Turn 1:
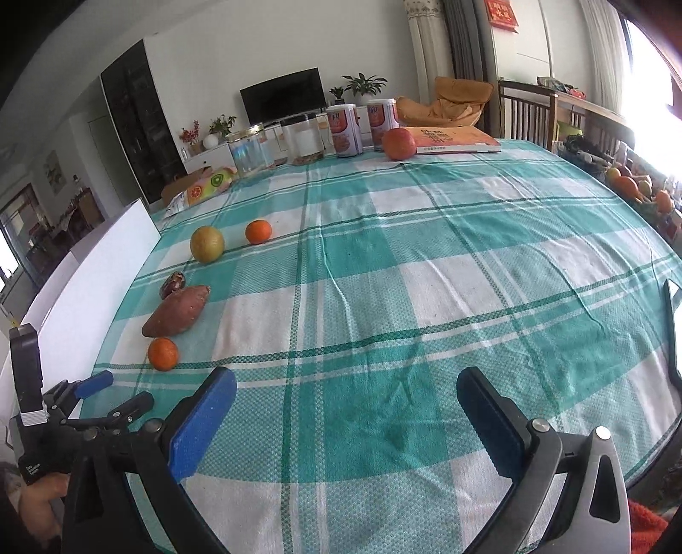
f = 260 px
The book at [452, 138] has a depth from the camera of 46.5 cm.
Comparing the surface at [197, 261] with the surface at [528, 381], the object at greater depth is the surface at [197, 261].
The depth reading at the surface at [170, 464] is 5.1 cm.
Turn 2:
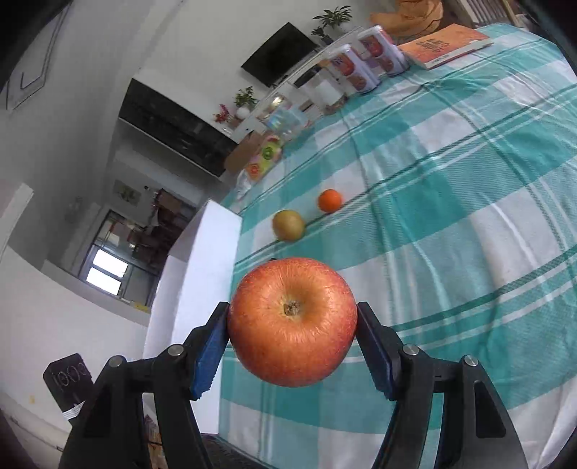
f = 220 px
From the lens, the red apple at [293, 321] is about 8.9 cm away.
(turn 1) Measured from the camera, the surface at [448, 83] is 164.3 cm away.
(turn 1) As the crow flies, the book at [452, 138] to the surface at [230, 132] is 283.6 cm.
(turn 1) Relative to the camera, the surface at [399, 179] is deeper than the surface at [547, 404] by 26.4 cm.
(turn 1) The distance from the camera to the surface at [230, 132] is 234.7 cm.
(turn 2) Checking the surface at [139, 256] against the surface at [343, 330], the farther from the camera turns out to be the surface at [139, 256].
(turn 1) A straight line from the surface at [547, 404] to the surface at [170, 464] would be 20.0 cm long.
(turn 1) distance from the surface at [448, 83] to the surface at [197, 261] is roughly 251.7 cm
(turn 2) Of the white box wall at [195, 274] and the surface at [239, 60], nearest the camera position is the white box wall at [195, 274].
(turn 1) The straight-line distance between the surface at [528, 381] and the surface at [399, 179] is 34.8 cm.
